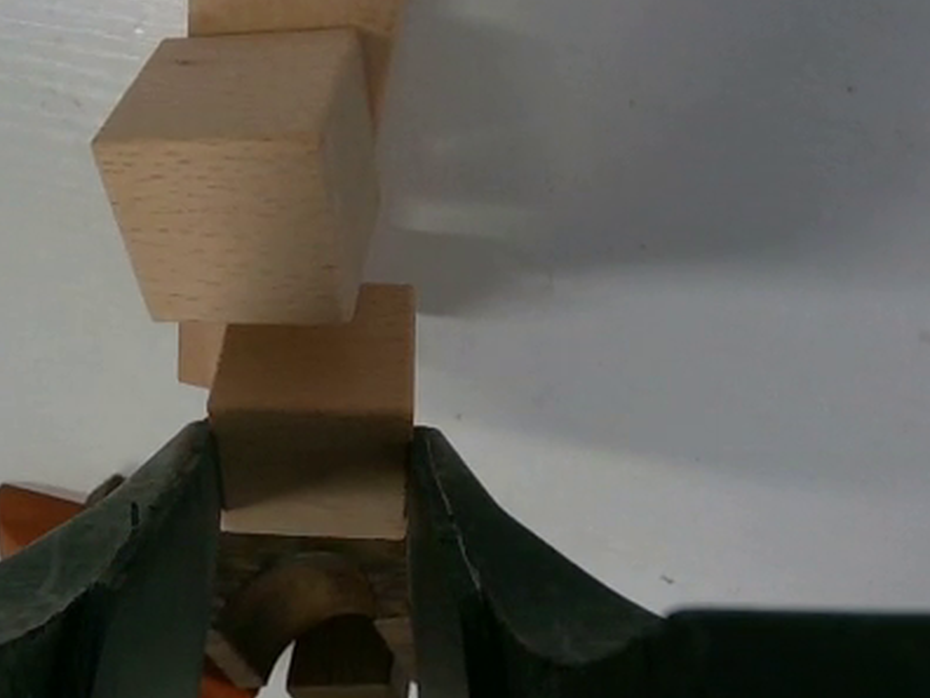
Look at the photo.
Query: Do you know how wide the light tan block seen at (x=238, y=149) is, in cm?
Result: Roughly 3.7 cm.
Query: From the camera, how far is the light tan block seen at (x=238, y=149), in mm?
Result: Roughly 108 mm.
